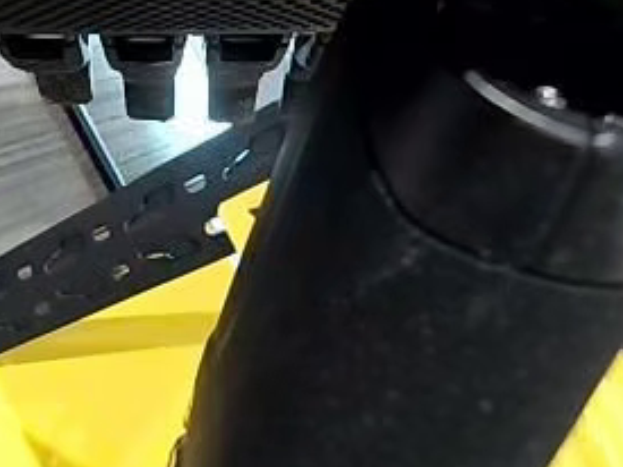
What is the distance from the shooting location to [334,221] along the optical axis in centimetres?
5.9

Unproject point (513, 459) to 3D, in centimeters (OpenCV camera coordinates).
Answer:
(1.8, 2.1, 6.9)

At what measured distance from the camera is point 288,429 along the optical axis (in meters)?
0.067

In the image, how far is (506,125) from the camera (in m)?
0.051

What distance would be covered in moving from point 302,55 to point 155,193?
156mm

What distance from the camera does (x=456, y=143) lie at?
0.053m

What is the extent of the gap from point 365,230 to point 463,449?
0.078 ft

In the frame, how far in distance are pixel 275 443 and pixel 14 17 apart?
0.062 metres

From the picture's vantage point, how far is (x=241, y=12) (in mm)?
83

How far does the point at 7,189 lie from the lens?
78.9 centimetres

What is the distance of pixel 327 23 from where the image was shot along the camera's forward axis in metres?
0.088

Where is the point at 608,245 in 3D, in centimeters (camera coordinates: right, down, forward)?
(2.2, 0.1, 5.7)

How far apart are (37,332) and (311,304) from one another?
318mm

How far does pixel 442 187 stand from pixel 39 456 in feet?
1.722

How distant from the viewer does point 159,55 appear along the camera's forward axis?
0.435ft

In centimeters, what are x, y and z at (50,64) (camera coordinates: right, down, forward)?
(-5.0, -3.2, 12.2)

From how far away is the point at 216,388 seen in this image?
0.229ft

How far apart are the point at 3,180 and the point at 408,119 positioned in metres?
0.829
